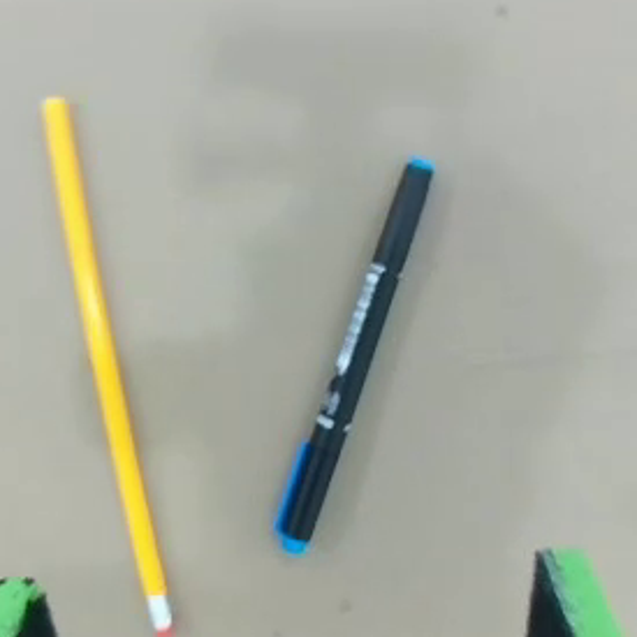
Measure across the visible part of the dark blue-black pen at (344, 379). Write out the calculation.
Real span ≈ 13.1 cm
Edge pixels: (286, 548), (421, 161)
Span in pixels = √((421 - 286)² + (548 - 161)²) = 410 px
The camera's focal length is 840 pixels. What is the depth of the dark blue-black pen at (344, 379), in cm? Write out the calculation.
Distance = focal length · real span / span in pixels = 840 · 13.1 / 410 = 26.8 cm
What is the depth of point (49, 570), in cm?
28.6
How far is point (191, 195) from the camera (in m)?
0.255
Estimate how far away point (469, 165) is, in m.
0.252
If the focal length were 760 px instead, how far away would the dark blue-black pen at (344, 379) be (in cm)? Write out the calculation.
Distance = focal length · real span / span in pixels = 760 · 13.1 / 410 = 24.3 cm
